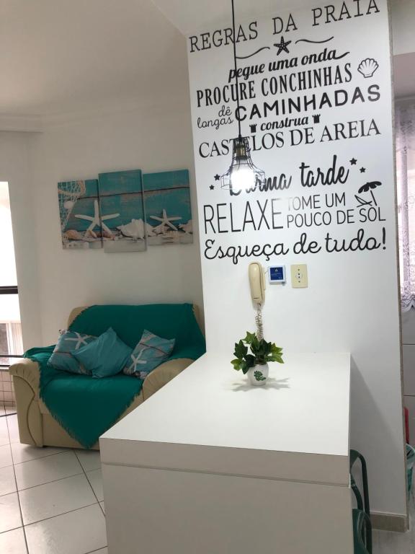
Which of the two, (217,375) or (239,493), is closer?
(239,493)

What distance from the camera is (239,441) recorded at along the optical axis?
4.75 ft

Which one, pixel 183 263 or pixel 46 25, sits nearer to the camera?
pixel 46 25

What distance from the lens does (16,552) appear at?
2404mm

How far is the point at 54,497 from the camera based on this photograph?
290 centimetres

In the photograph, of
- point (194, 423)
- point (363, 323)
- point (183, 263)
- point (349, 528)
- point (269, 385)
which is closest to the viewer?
point (349, 528)

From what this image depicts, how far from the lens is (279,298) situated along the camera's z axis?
7.93ft

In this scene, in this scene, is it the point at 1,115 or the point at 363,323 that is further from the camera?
the point at 1,115

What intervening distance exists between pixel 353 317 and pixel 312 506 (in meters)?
1.13

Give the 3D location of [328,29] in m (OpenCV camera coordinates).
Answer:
(0.55, -1.13, 2.22)

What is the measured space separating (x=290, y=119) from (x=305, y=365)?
3.79 feet

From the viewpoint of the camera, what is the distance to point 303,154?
2318 mm

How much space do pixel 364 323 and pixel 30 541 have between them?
6.58 feet

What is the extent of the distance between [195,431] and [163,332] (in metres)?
2.29

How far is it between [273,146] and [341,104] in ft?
1.17

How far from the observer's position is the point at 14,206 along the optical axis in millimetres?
4410

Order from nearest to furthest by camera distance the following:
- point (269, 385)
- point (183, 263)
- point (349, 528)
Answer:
point (349, 528)
point (269, 385)
point (183, 263)

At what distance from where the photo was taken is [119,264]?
4227mm

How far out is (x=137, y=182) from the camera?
410cm

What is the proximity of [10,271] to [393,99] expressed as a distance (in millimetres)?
3957

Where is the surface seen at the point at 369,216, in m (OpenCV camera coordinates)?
(0.75, -0.28, 2.25)

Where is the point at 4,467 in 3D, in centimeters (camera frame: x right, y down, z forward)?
(-138, 130, 333)

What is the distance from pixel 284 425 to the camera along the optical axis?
154cm
